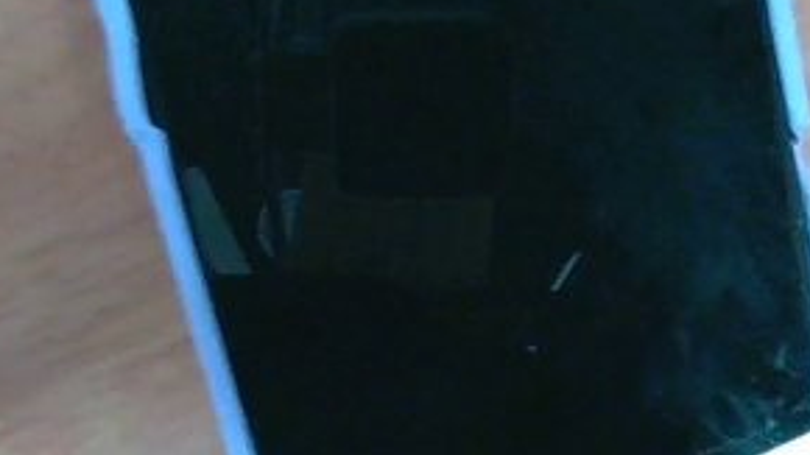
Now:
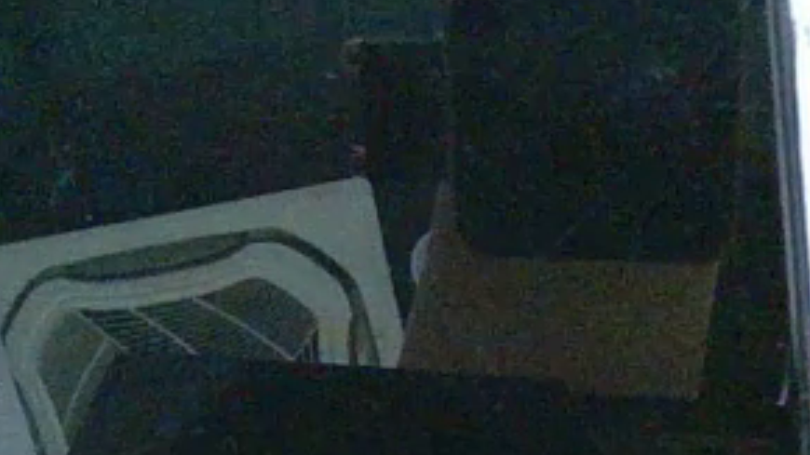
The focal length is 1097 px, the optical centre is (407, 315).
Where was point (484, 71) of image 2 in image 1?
moved
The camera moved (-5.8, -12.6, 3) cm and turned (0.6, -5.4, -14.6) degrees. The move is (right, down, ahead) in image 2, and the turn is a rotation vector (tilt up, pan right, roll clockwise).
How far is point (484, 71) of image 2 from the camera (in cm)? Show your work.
Match in image 1: it moved, so can't triangulate
Depth by eye ≈ 8.2 cm
